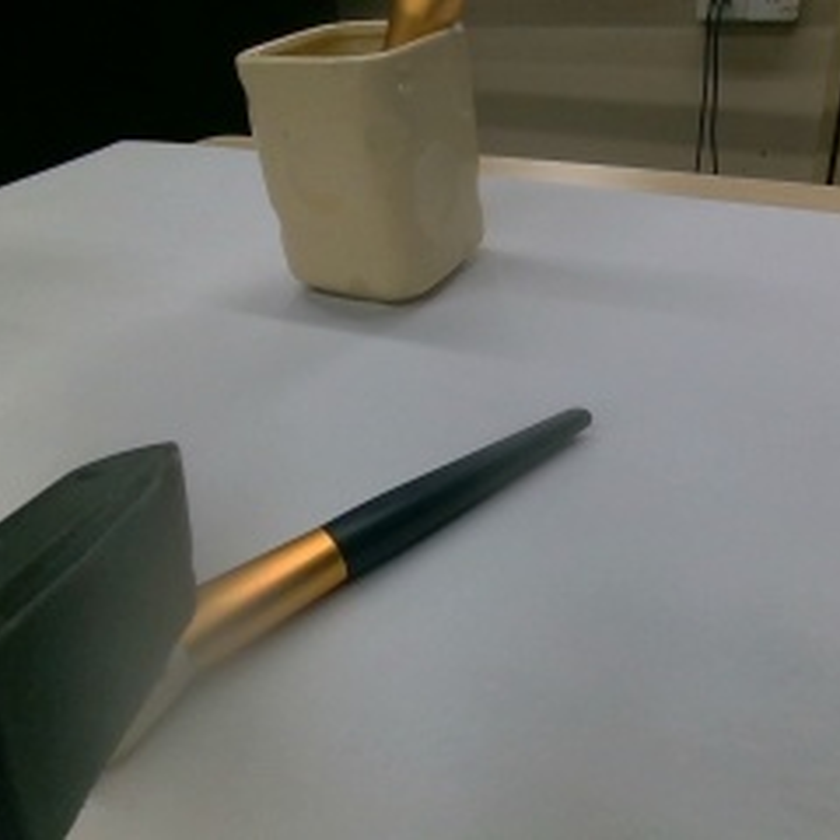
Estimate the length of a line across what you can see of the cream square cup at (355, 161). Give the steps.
Actual size ≈ 9.6 cm
Edges: (267, 182), (475, 134)
Size in the image = √((475 − 267)² + (182 − 134)²) = 213 px
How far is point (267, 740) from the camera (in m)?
0.18
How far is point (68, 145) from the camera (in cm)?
96.4
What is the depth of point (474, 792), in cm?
16.5
